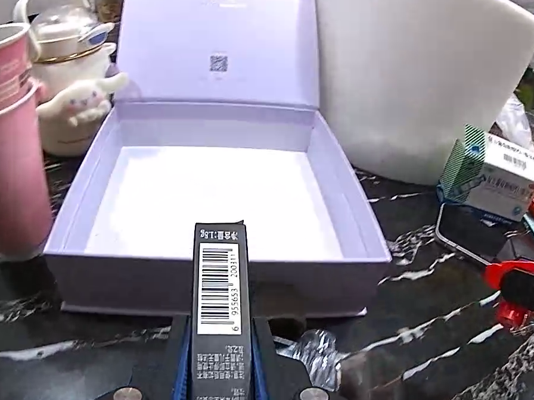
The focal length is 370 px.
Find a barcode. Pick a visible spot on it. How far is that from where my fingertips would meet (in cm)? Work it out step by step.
Where the fingertips would meet: pixel (215, 327), depth ~ 13.1 cm
Barcode: pixel (219, 285), depth ~ 11.3 cm
Ahead = object depth - fingertip depth = 11.3 - 13.1 = -1.8 cm
Right of the fingertips ~ 0.1 cm
Down from the fingertips ~ -1.8 cm
Straight-line distance = sqrt(ahead**2 + right**2 + down**2) = sqrt((-1.8)**2 + 0.1**2 + (-1.8)**2) = 2.5 cm
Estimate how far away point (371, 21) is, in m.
0.312
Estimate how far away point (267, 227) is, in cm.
31.6
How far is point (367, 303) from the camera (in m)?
0.247
